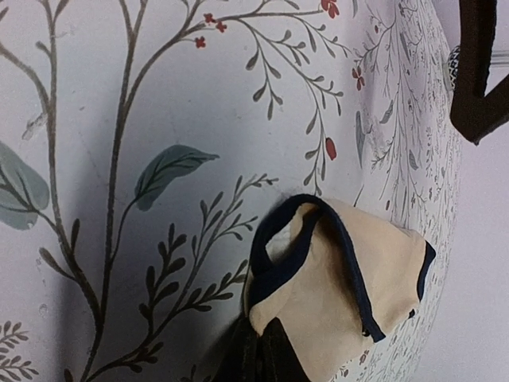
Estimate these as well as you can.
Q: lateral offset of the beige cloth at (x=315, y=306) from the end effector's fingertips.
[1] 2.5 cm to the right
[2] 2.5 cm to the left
1
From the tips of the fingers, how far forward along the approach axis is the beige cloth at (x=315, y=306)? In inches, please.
0.6 in
